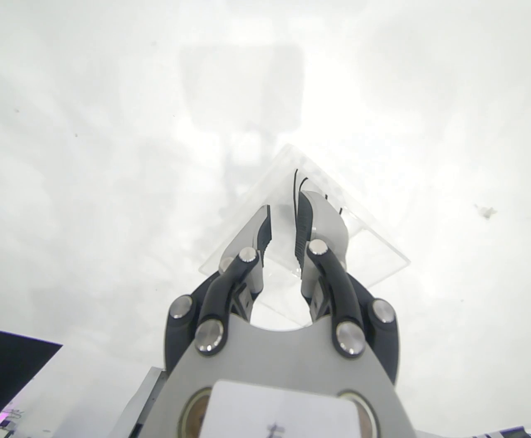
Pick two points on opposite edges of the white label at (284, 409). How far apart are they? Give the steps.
Real span ~ 3.6 cm
Edge pixels: (207, 409), (356, 409)
Span in the image = 356 - 207 = 149 px
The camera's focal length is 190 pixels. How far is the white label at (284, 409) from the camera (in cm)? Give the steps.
Distance = focal length * real span / span in the image = 190 * 3.6 / 149 = 4.6 cm
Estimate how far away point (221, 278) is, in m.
0.076
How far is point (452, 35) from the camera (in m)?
0.094
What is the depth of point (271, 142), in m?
0.121
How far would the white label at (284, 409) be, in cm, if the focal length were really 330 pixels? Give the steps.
Distance = focal length * real span / span in the image = 330 * 3.6 / 149 = 8.0 cm
